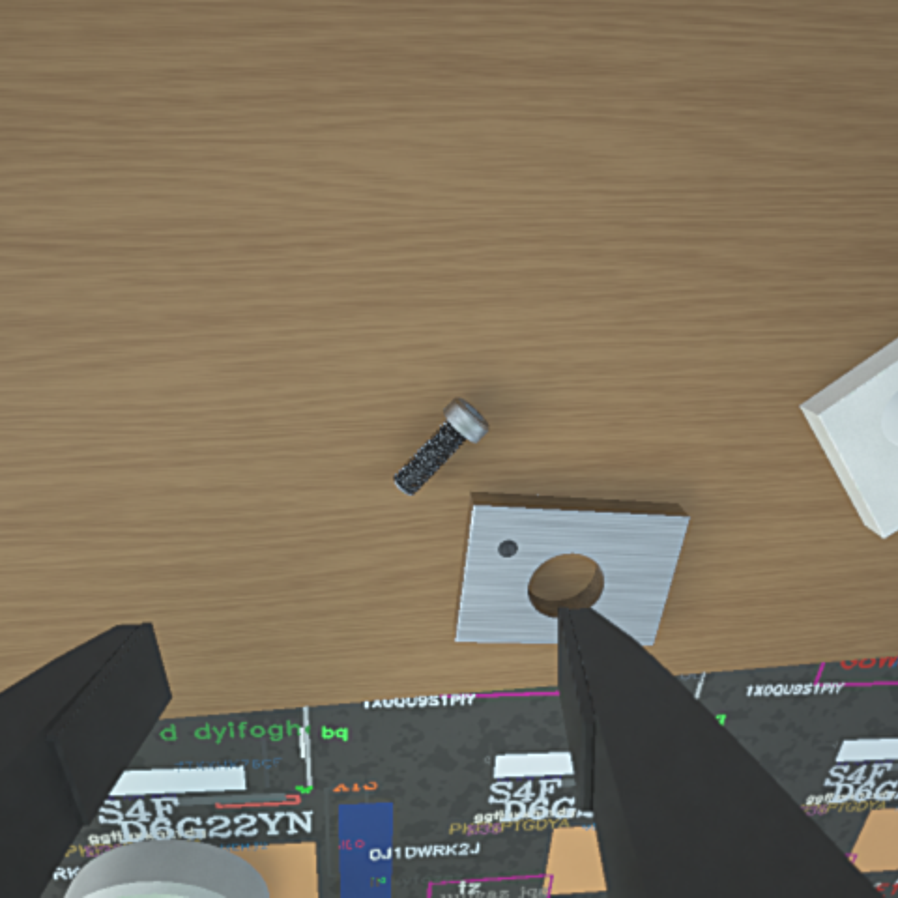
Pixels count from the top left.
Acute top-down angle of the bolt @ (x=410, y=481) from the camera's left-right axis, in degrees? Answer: roughly 48 deg
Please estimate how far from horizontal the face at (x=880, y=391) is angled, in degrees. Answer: roughly 1 deg
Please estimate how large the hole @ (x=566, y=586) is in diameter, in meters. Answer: roughly 0.03m
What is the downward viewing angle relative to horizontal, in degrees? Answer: roughly 67 deg
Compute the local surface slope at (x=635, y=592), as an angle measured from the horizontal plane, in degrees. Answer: roughly 0 deg
